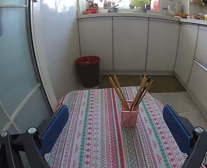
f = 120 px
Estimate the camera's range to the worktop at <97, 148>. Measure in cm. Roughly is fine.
41 centimeters
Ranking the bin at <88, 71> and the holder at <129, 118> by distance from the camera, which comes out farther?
the bin
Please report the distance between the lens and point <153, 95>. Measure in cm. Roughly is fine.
109 centimeters
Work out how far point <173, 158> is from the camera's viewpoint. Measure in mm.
313 millimeters
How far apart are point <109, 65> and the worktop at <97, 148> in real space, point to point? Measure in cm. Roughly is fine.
113 centimeters
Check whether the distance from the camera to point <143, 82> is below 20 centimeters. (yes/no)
no
